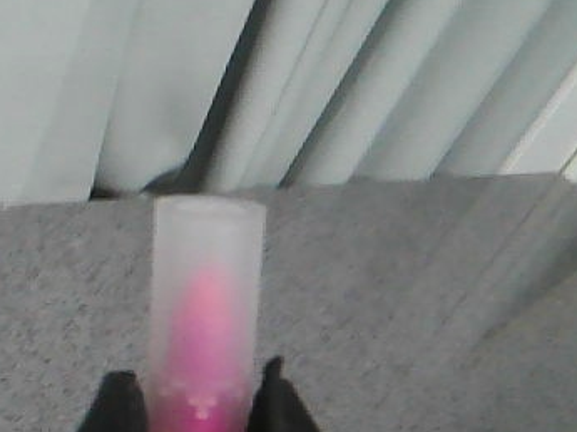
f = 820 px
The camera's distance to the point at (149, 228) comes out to 47.2 centimeters.
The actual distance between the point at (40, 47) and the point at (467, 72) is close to 39.8 centimeters.
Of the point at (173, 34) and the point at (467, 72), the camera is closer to the point at (173, 34).
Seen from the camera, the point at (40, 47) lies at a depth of 36.8 centimeters.
